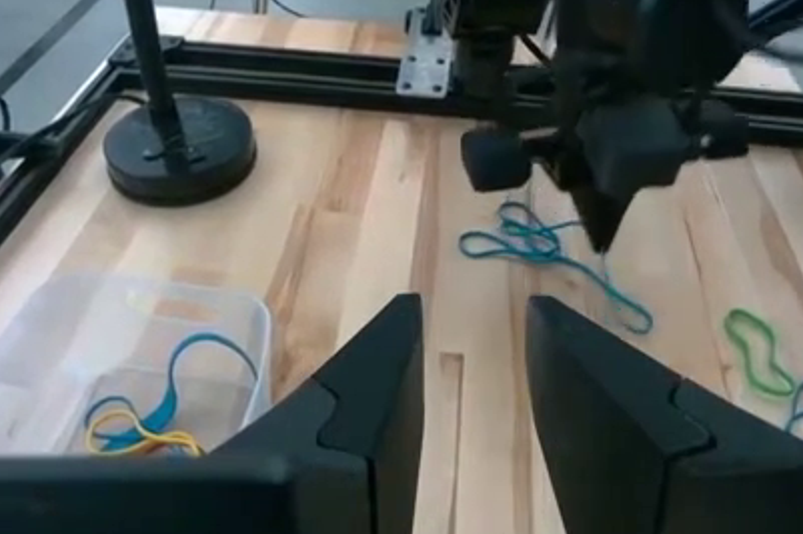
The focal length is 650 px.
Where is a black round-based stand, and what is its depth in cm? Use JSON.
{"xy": [179, 177], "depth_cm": 52.6}
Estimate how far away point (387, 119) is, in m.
0.64
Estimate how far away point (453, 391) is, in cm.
41.8
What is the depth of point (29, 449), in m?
0.38
